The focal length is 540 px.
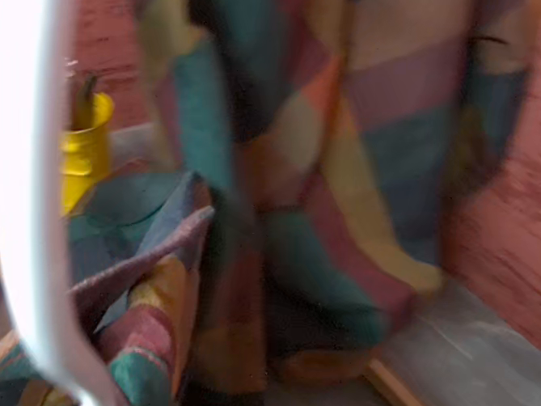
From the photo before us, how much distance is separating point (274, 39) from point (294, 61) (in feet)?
0.154

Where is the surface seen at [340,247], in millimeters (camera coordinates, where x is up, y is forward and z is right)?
(-33, 494, 50)

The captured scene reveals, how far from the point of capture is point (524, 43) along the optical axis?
0.527 m

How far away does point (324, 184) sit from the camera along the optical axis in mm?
495

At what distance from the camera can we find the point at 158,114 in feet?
1.074

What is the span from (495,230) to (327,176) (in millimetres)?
215

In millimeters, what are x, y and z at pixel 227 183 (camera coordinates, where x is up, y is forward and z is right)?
(11, 322, -27)

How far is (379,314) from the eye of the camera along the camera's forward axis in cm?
48.1

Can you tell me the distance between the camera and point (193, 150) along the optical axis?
12.36 inches

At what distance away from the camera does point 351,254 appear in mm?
496

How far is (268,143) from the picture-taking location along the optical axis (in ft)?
1.412

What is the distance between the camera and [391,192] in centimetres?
51.1

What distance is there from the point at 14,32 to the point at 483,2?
1.718 feet

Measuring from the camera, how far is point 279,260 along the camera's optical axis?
1.538 feet

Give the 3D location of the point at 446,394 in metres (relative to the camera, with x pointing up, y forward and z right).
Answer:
(-0.150, 0.549, 0.136)

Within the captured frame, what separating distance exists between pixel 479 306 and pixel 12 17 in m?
0.642

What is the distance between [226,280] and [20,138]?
31.3cm

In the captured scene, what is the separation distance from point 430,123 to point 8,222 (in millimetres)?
468
